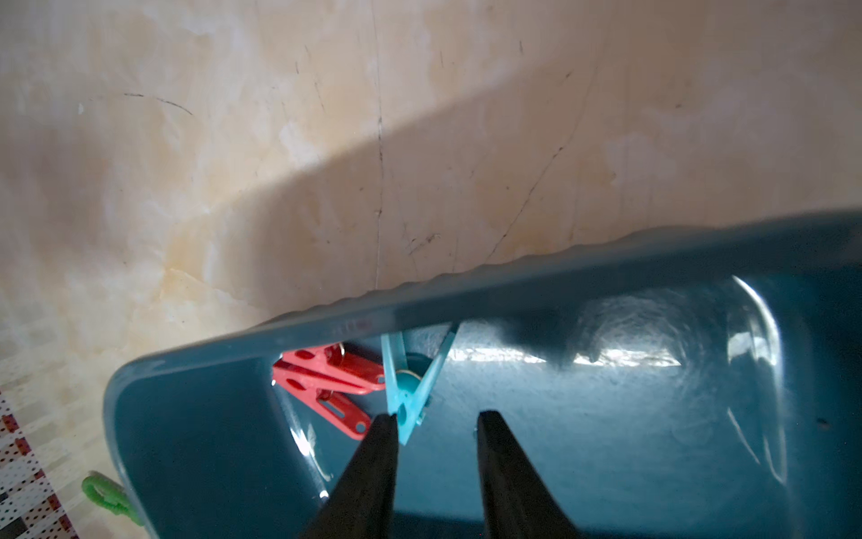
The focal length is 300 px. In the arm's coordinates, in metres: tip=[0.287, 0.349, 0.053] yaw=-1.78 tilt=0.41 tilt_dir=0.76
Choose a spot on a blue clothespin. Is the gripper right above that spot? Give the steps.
Blue clothespin: at (408, 388)
Where the gripper would land: (465, 369)
Gap right in the image ≈ -0.022 m
Gap up in the image ≈ -0.008 m
Image right, in the arm's axes = (cos(yaw), sin(yaw)) = (cos(-1.78), sin(-1.78)) = (-0.208, -0.978)
Image up, in the arm's axes = (-sin(yaw), cos(yaw)) = (0.978, -0.208)
Move = gap right × image right + gap up × image up = -0.022 × (-0.208, -0.978) + (-0.008) × (0.978, -0.208) = (-0.003, 0.023) m
Goal = tip + move = (0.287, 0.349) + (-0.003, 0.023) = (0.284, 0.372) m
Length of the move = √((-0.003)² + 0.023²) = 0.023 m
Lined up (within 0.02 m)? 0.023 ≥ 0.02, so no
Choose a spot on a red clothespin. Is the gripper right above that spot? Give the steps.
Red clothespin: at (318, 373)
Where the gripper would land: (465, 369)
Gap right in the image ≈ -0.068 m
Gap up in the image ≈ -0.009 m
Image right, in the arm's axes = (cos(yaw), sin(yaw)) = (cos(-1.78), sin(-1.78)) = (-0.208, -0.978)
Image up, in the arm's axes = (-sin(yaw), cos(yaw)) = (0.978, -0.208)
Move = gap right × image right + gap up × image up = -0.068 × (-0.208, -0.978) + (-0.009) × (0.978, -0.208) = (0.005, 0.068) m
Goal = tip + move = (0.287, 0.349) + (0.005, 0.068) = (0.292, 0.417) m
Length of the move = √(0.005² + 0.068²) = 0.068 m
Lined up (within 0.02 m)? 0.068 ≥ 0.02, so no
